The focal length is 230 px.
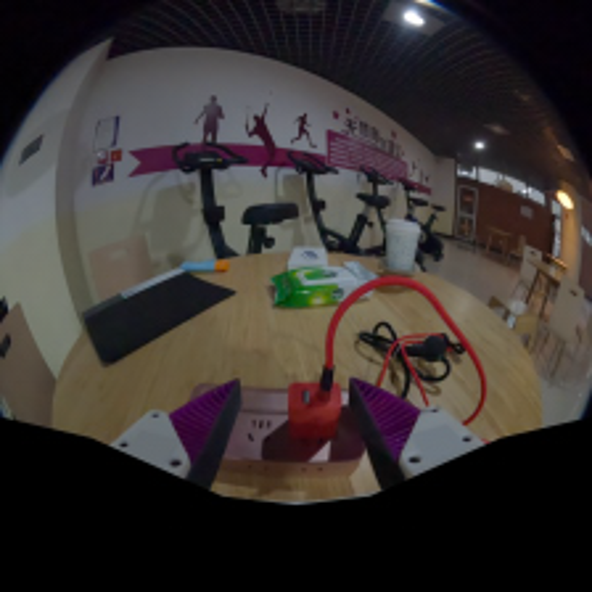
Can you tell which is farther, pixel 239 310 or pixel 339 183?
pixel 339 183

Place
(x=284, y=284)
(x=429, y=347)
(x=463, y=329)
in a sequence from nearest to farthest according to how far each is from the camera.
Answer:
(x=429, y=347)
(x=463, y=329)
(x=284, y=284)

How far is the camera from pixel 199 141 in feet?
4.840

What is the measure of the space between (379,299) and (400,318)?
77 millimetres

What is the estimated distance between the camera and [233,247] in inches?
82.31

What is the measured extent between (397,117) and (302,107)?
2419mm

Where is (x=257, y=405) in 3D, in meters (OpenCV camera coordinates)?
(-0.035, 0.100, 0.190)

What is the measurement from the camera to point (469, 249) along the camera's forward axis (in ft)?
16.277

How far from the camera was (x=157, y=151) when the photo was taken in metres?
1.277

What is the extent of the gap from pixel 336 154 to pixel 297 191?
2.839 ft

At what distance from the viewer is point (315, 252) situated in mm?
688

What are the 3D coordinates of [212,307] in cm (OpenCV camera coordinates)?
(-16.2, 2.5, 42.9)

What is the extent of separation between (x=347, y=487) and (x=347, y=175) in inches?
128.45

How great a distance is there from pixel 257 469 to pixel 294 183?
99.57 inches

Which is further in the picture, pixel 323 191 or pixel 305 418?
pixel 323 191

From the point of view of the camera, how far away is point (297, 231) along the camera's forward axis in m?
2.544

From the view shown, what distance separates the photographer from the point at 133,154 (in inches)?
44.97

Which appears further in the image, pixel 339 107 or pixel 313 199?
pixel 339 107

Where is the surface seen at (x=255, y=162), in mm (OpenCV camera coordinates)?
(-389, -1251, 1903)

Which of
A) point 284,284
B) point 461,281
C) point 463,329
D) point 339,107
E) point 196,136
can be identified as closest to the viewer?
point 463,329

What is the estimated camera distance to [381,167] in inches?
129.76

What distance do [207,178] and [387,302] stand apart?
1.451 metres

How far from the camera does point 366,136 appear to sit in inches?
109.69
